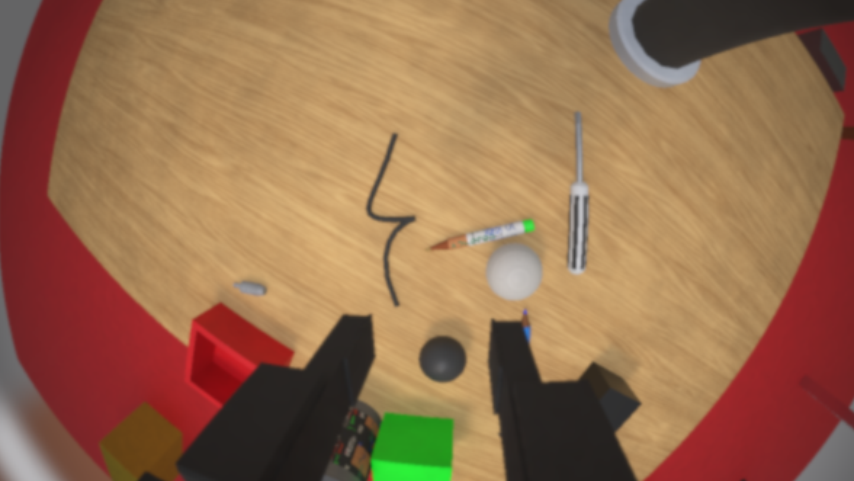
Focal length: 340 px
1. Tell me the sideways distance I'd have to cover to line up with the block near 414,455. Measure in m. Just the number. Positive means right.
-0.026
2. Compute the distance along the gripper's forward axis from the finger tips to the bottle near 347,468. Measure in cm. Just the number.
5.3
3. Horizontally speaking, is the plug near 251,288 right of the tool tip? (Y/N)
N
